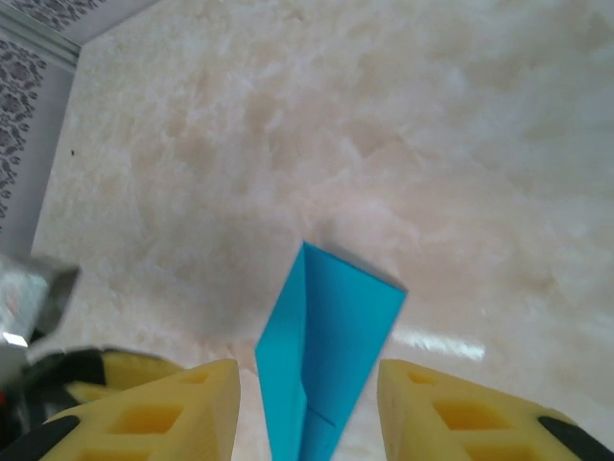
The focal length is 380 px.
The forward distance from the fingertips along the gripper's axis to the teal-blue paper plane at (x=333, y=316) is 14.7 centimetres.
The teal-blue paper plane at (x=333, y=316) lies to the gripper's right.
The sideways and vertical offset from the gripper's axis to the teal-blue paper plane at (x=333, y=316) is 1.8 centimetres to the right and 9.6 centimetres down.
